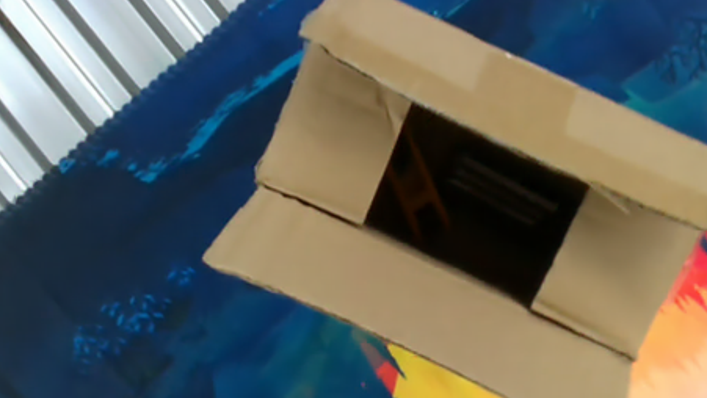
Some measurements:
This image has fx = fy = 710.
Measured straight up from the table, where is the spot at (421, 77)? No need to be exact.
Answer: Its height is 17 cm.
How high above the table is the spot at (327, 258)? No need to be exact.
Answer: Its height is 16 cm.
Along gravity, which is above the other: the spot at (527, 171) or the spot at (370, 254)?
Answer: The spot at (370, 254) is higher.
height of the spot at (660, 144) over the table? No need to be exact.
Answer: It's 15 cm up.
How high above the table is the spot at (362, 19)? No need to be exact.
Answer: It's 16 cm up.
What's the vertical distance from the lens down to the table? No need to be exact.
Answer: The camera is at 48 cm.
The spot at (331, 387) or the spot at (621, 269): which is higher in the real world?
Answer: The spot at (621, 269) is higher.
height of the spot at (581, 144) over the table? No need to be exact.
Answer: It's 17 cm up.
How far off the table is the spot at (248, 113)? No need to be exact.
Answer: Its height is 0 cm.
